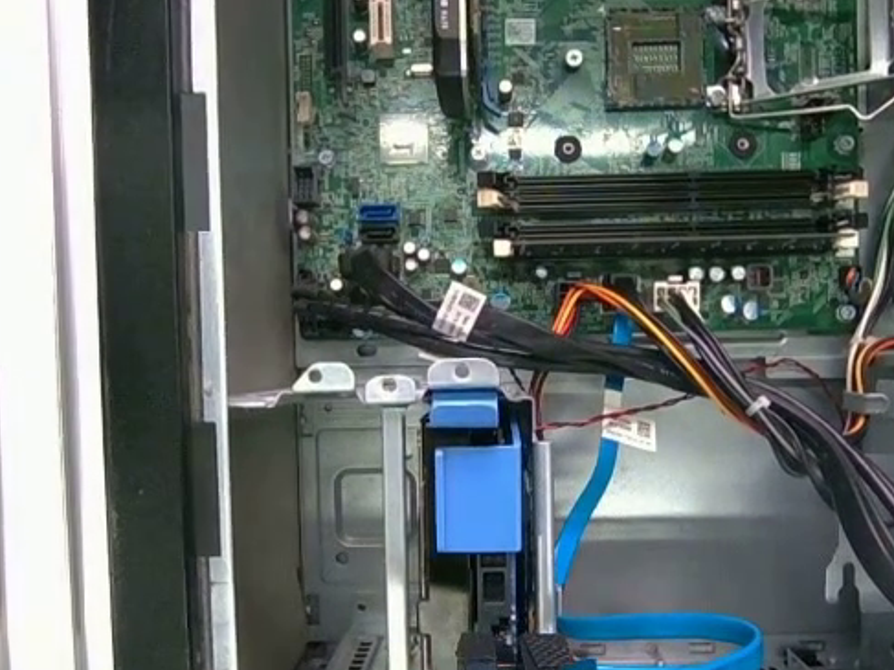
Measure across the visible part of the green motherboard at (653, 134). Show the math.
Real size ≈ 24.6 cm
Endpoints: (292, 134), (860, 134)
Apparent size = 860 - 292 = 568 px
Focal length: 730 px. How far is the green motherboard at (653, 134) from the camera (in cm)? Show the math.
Depth = focal length · real size / apparent size = 730 · 24.6 / 568 = 31.6 cm
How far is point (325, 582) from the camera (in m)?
0.334
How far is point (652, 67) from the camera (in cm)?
31.3
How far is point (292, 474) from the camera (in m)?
0.324
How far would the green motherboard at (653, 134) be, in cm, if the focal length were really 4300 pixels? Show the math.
Depth = focal length · real size / apparent size = 4300 · 24.6 / 568 = 186.2 cm
